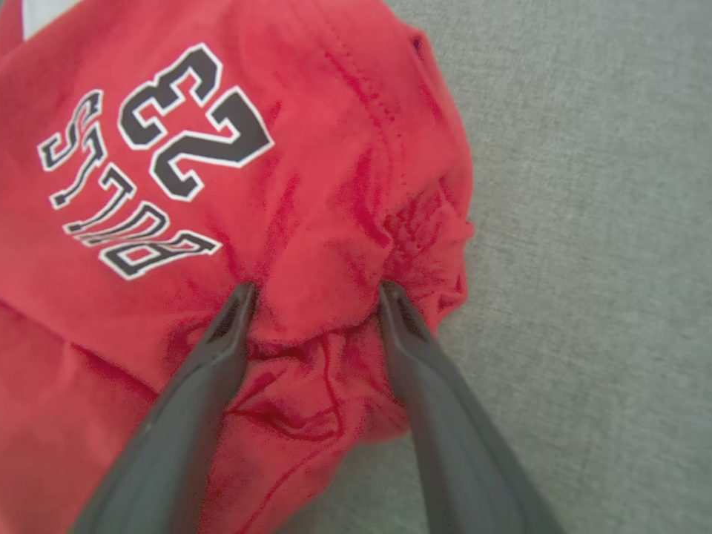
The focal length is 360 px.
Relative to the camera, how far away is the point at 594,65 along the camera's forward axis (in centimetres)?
12.9

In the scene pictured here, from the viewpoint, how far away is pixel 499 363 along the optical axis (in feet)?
0.321

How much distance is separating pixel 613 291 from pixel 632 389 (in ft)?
0.083

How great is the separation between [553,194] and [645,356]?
4.9cm

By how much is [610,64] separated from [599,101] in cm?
1.7

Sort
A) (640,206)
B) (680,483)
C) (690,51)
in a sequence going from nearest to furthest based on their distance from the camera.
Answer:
(680,483)
(640,206)
(690,51)

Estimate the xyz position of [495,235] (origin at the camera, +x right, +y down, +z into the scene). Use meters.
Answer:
(0.039, -0.009, 0.109)

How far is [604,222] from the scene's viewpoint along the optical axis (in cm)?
10.9

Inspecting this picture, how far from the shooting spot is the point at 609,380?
0.096 metres

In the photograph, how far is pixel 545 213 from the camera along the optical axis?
0.363 feet

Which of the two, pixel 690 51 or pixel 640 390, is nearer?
pixel 640 390

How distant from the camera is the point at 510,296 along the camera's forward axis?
0.103 meters

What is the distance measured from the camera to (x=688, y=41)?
13.3 centimetres

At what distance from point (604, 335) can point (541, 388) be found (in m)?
0.022

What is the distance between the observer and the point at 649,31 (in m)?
0.135

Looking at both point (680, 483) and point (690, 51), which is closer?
point (680, 483)

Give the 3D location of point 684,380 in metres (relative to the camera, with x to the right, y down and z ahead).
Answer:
(0.082, 0.029, 0.095)
